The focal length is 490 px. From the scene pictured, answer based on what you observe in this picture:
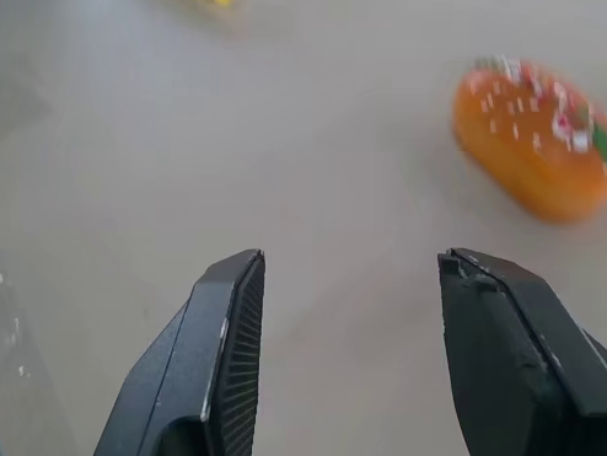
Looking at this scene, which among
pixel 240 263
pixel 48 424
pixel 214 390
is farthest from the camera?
pixel 48 424

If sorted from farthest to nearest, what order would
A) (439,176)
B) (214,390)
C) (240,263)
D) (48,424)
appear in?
(439,176)
(48,424)
(240,263)
(214,390)

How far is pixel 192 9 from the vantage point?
0.944ft

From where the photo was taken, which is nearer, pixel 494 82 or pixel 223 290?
pixel 223 290

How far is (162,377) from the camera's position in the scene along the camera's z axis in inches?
2.50

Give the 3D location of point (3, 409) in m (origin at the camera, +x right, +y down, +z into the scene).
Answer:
(-0.102, 0.062, 0.166)

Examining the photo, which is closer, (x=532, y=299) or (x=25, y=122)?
(x=532, y=299)

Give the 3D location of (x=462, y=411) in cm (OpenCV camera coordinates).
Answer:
(2.7, 3.1, 8.2)

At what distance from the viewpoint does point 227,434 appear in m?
0.065

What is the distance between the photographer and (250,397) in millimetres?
77

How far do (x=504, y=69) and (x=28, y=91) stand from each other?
0.238 metres

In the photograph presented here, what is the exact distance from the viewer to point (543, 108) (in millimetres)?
193

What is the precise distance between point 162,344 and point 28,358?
13.8 cm

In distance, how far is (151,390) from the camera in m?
0.062

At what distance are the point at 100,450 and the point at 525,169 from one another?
187mm

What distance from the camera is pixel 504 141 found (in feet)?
0.653

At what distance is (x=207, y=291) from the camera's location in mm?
75

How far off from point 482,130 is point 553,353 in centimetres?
16.1

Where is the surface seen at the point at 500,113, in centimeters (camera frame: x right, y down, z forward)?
(8.2, -4.8, 20.0)

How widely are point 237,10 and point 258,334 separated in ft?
0.819

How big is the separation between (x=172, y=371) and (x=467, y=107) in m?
0.187

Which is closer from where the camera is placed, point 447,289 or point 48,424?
point 447,289

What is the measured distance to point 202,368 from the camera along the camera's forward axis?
0.210 feet
